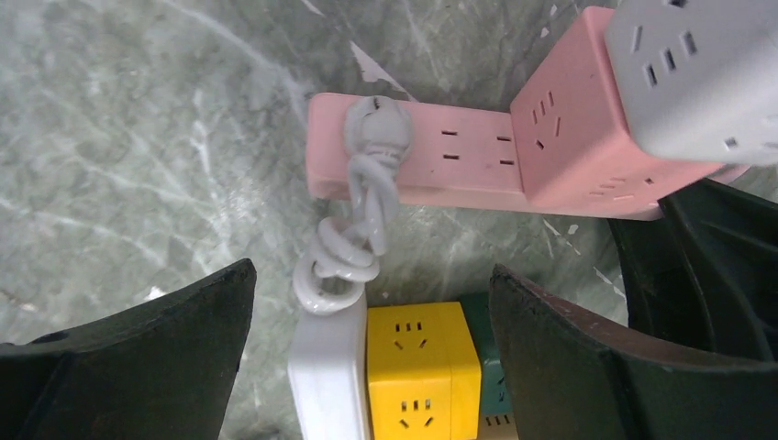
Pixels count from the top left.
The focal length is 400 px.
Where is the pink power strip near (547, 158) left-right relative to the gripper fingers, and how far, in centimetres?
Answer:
7.0 centimetres right or so.
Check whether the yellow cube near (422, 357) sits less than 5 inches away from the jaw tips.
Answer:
yes
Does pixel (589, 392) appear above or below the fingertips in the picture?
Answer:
In the picture, pixel (589, 392) is below the fingertips.
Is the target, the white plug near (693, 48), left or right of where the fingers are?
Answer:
The white plug near (693, 48)? right.
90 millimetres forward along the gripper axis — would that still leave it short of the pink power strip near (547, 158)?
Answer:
no
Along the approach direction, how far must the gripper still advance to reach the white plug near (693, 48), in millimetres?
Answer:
23 millimetres or so.
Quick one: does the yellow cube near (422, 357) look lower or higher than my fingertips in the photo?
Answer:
In the photo, the yellow cube near (422, 357) appears lower than the fingertips.
